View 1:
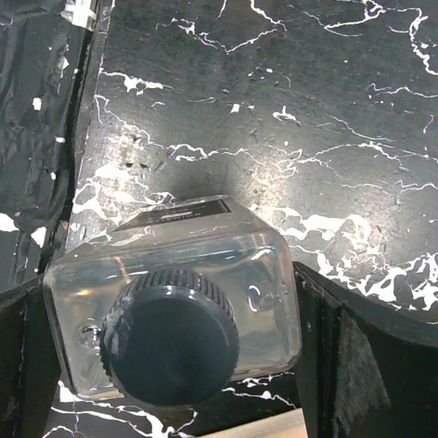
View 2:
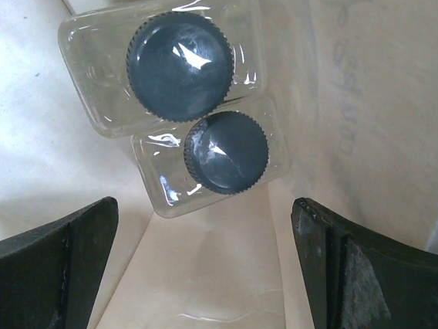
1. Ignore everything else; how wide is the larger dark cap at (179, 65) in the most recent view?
Approximately 1.4 inches.
